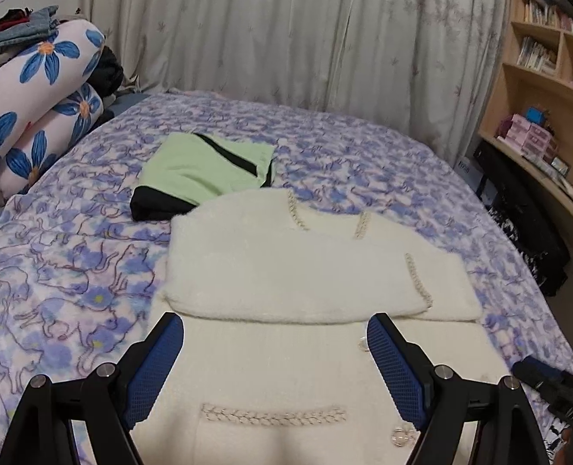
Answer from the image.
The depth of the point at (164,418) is 18.5 centimeters.
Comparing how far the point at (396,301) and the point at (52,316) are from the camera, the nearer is the point at (52,316).
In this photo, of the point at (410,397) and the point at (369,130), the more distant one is the point at (369,130).
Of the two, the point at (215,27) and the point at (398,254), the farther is the point at (215,27).
